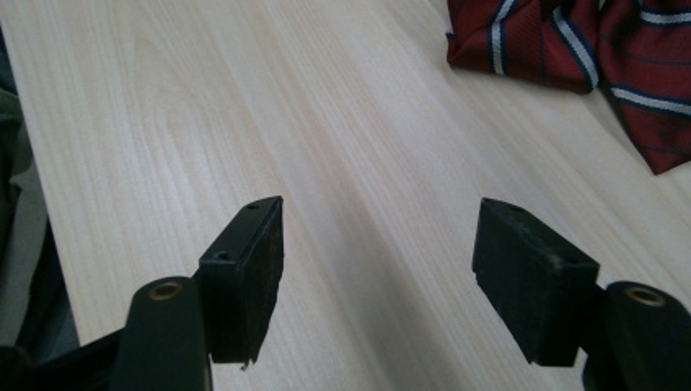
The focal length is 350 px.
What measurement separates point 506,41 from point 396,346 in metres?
0.14

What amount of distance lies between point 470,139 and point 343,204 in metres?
0.07

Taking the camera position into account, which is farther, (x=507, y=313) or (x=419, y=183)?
(x=419, y=183)

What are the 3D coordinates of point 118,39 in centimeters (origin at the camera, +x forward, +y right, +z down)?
(19.2, -12.4, -8.6)

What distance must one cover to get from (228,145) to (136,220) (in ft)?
0.18

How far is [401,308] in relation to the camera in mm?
145

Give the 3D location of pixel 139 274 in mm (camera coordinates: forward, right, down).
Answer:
(156, -91, 34)

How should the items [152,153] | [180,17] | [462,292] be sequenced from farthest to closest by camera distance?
[180,17]
[152,153]
[462,292]

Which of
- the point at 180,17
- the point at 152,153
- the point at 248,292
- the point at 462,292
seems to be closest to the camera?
the point at 248,292

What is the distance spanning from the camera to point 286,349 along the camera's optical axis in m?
0.14

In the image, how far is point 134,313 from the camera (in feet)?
0.20

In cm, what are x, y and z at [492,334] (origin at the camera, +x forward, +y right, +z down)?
(14.0, 5.9, 5.5)

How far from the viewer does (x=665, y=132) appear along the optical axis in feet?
0.49

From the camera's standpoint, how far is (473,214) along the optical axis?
0.15 metres

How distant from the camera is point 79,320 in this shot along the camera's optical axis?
0.15 metres

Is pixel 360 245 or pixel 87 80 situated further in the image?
pixel 87 80

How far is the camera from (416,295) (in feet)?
0.48

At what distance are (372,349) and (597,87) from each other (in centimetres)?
15.9

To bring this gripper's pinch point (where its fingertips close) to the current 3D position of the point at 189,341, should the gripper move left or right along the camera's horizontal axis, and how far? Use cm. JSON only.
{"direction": "left", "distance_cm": 3.3}

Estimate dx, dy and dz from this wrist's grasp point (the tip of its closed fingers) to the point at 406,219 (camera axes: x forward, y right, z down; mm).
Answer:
(43, 18, 2)

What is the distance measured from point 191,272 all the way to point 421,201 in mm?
106

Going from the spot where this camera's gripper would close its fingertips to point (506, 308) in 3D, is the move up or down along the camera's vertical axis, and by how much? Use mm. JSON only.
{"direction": "down", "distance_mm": 19}

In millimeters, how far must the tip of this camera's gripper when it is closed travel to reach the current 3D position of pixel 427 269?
50

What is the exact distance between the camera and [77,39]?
0.637 ft

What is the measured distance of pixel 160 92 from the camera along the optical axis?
0.593ft

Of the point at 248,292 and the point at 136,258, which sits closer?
the point at 248,292

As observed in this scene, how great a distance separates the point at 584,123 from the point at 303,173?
0.431ft
